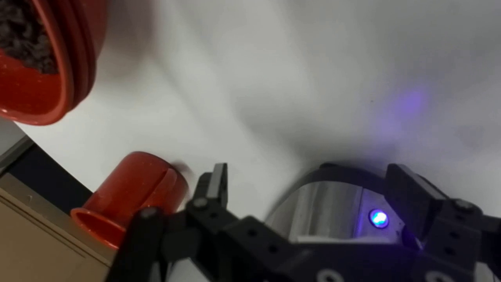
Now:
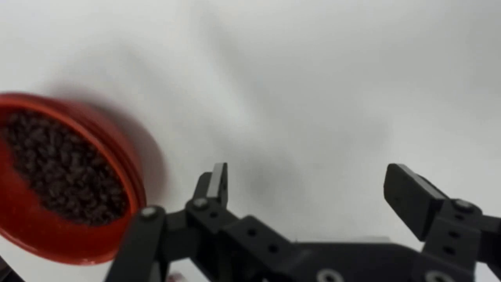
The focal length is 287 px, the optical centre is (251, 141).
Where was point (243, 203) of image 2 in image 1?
[272, 76]
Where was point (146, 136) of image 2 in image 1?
out of view
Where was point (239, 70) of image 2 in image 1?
out of view
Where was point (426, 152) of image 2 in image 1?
out of view
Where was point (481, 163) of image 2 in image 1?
out of view
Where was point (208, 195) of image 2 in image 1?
on the gripper
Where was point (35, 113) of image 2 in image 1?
out of view
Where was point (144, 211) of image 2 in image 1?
on the gripper
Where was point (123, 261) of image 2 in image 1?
on the gripper
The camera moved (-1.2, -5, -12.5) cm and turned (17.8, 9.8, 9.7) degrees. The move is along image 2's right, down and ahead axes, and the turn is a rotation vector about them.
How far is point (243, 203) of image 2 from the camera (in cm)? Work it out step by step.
In image 1: (272, 76)
Lens distortion: small
Corrected for the turn = (272, 76) rotated by (-17.8, -9.8, -9.7) degrees = (219, 168)
Parallax in y = 168 - 203 = -35 px
Pixels from centre = 168 - 141 = 27 px
Depth = (focal length × move down - pixels from centre × move ahead) / parallax = (287 × (-5) - 27 × (-12.5)) / (-35) = (-1435 - (-337.5)) / (-35) = -1097.5 / (-35) = 31.4 cm
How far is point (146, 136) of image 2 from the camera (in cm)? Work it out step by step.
In image 1: out of view, so can't triangulate
Estimated depth ≈ 28.5 cm
